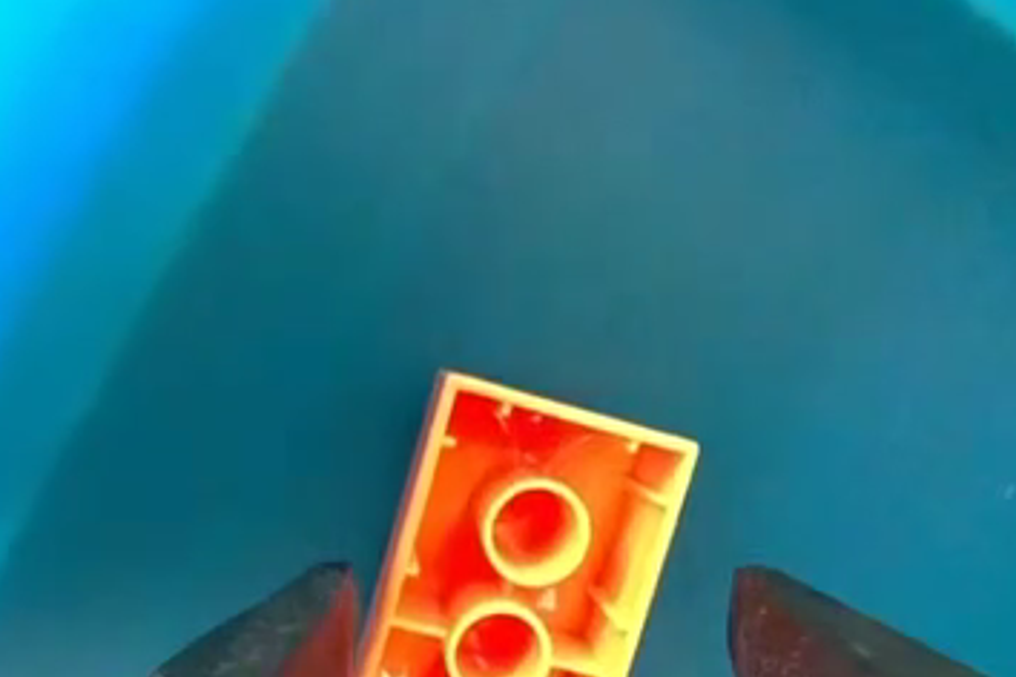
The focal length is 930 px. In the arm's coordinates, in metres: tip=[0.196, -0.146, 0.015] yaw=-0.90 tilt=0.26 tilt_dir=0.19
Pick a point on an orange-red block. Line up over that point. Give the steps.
Orange-red block: at (512, 646)
Where the gripper would land: (545, 592)
Gap right in the image ≈ -0.003 m
Gap up in the image ≈ -0.009 m
Image right, in the arm's axes = (cos(yaw), sin(yaw)) = (cos(-0.90), sin(-0.90)) = (0.622, -0.783)
Image up, in the arm's axes = (-sin(yaw), cos(yaw)) = (0.783, 0.622)
Move = gap right × image right + gap up × image up = -0.003 × (0.622, -0.783) + (-0.009) × (0.783, 0.622) = (-0.009, -0.003) m
Goal = tip + move = (0.196, -0.146) + (-0.009, -0.003) = (0.187, -0.149) m
Distance to move = √((-0.009)² + (-0.003)²) = 0.009 m
Lined up to begin with (within 0.02 m)? 0.009 < 0.02, so yes
